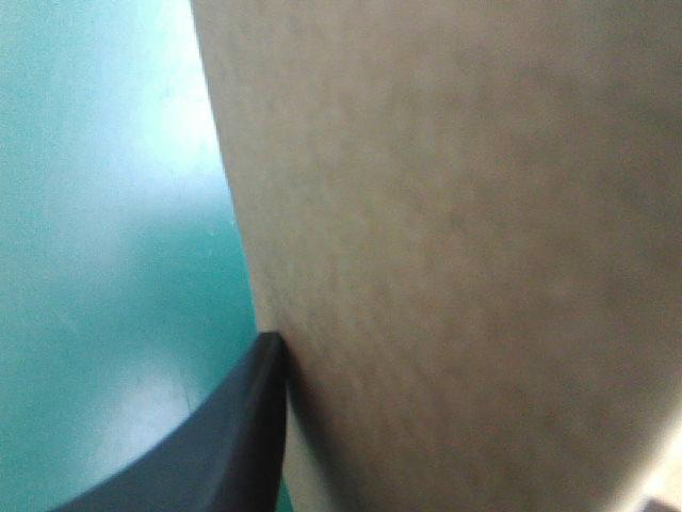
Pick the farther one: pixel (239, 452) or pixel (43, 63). pixel (43, 63)
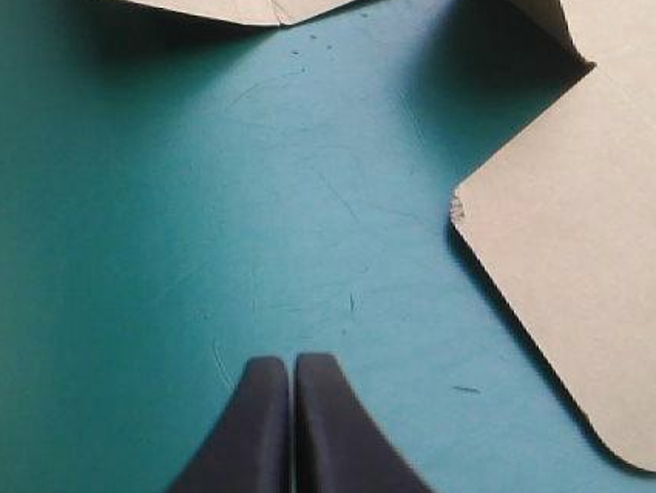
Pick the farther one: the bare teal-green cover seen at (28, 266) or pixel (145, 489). bare teal-green cover seen at (28, 266)
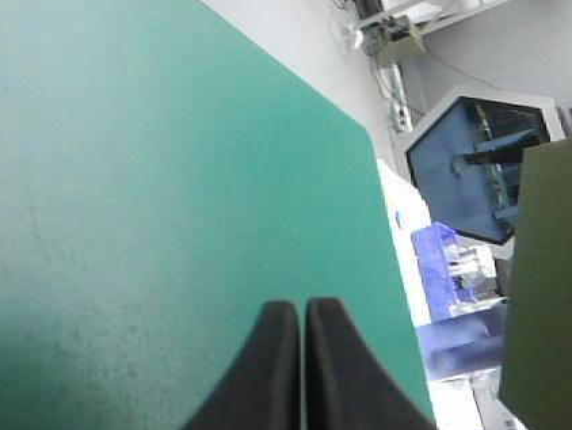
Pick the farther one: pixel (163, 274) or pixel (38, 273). pixel (163, 274)
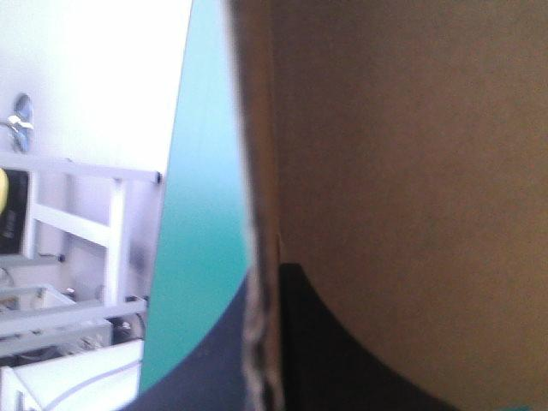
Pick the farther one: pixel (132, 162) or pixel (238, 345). pixel (132, 162)
